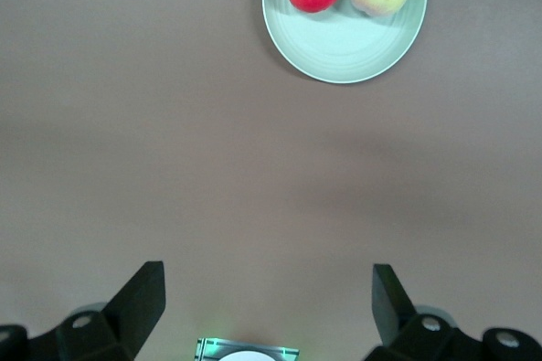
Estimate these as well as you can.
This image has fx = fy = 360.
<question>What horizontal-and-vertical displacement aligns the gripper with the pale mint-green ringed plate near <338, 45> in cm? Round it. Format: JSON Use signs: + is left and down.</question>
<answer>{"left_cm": -8, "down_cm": -16}</answer>
